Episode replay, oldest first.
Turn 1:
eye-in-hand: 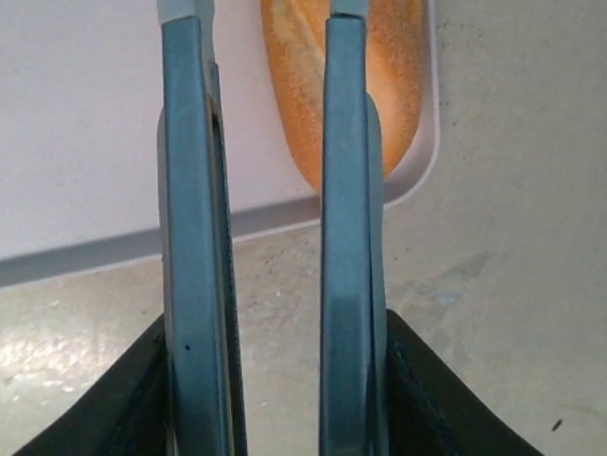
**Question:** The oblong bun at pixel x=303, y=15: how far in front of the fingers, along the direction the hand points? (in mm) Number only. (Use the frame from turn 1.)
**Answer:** 130

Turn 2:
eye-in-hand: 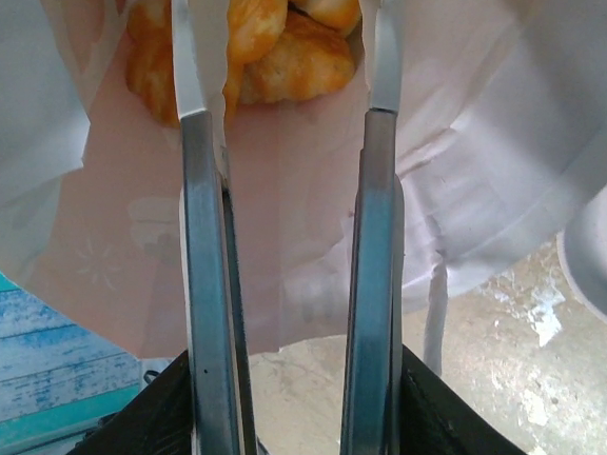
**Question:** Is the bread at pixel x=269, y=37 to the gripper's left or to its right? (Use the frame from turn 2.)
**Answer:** left

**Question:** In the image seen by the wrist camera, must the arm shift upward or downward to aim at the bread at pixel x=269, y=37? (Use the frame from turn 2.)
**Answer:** up

